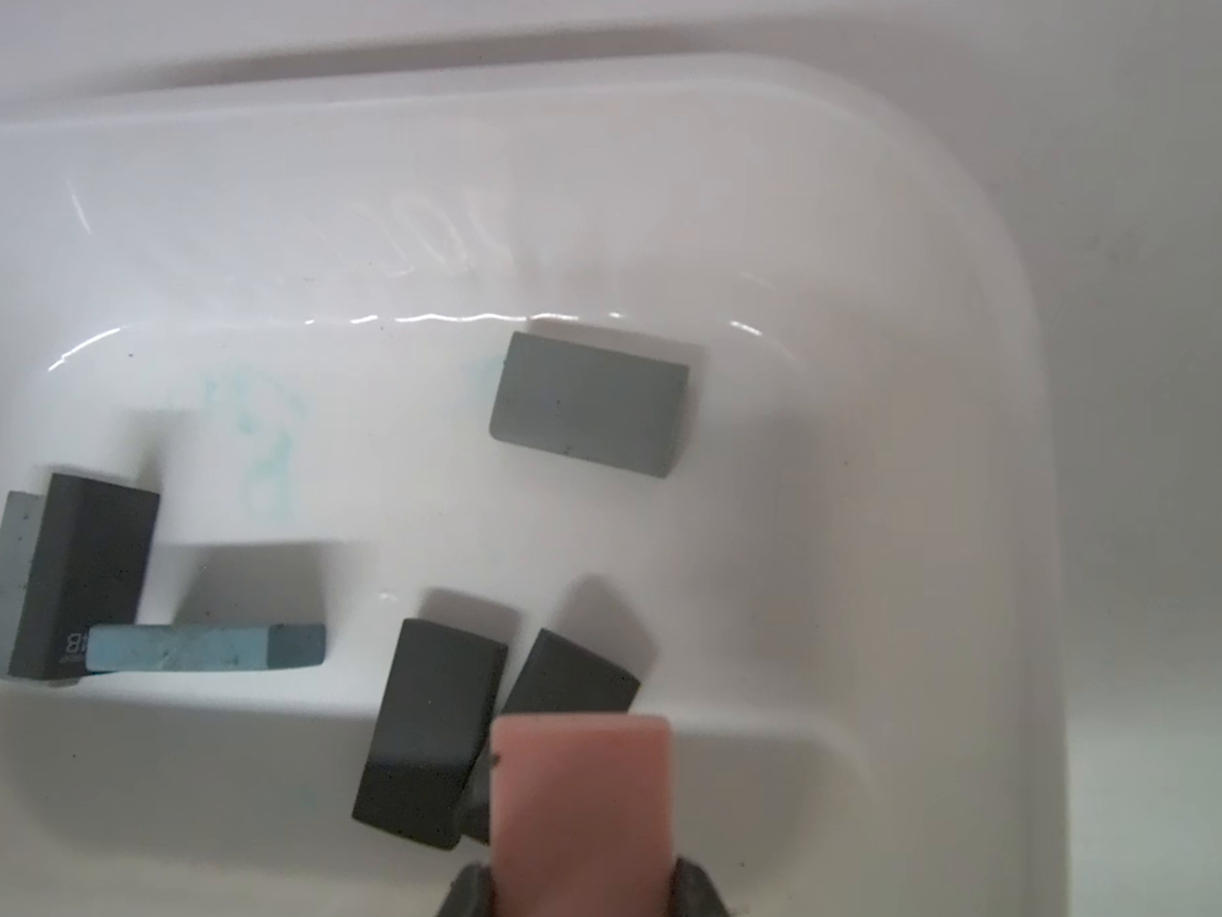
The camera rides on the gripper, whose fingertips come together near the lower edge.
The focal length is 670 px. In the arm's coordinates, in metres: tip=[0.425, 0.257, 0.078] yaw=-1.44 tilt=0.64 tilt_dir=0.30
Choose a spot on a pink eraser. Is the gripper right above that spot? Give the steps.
Pink eraser: pixel (579, 805)
Going straight down, the gripper lands at: (578, 901)
Offset right in the picture ≈ 0.002 m
Offset up in the picture ≈ 0.015 m
Picture right, in the arm's axes = (cos(yaw), sin(yaw)) = (cos(-1.44), sin(-1.44)) = (0.130, -0.991)
Picture up, in the arm's axes = (-sin(yaw), cos(yaw)) = (0.991, 0.130)
Move = offset right × picture right + offset up × picture up = 0.002 × (0.130, -0.991) + 0.015 × (0.991, 0.130) = (0.015, 0.000) m
Goal = tip + move = (0.425, 0.257) + (0.015, 0.000) = (0.440, 0.257) m
Distance to move = √(0.015² + 0.000²) = 0.015 m
Lined up (within 0.02 m)? 0.015 < 0.02, so yes
